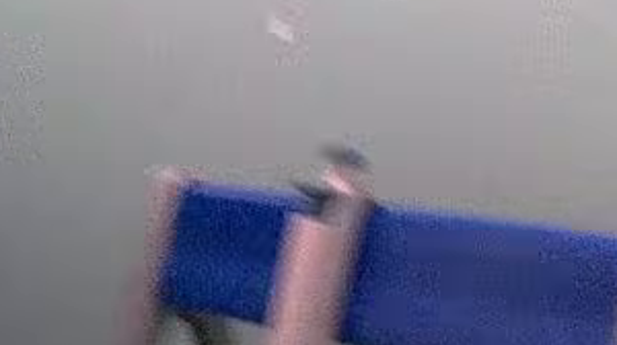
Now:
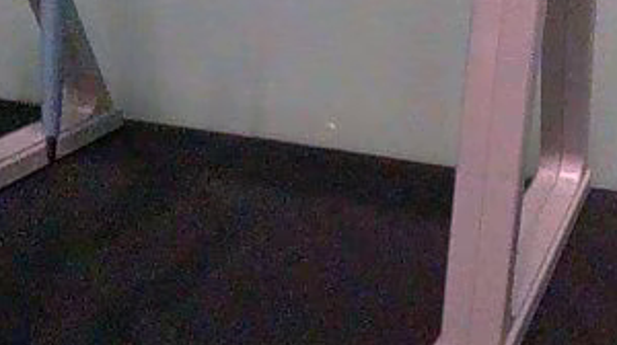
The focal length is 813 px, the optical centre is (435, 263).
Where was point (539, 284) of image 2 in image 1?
out of view
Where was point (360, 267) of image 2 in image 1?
out of view
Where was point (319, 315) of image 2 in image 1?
out of view
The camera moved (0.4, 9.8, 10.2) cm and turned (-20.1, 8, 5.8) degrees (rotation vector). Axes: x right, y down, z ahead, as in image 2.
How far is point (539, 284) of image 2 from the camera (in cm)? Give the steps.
Match in image 1: out of view, so can't triangulate
Depth ≈ 31.8 cm
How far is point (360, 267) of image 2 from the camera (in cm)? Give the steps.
Match in image 1: out of view, so can't triangulate
Depth ≈ 34.5 cm
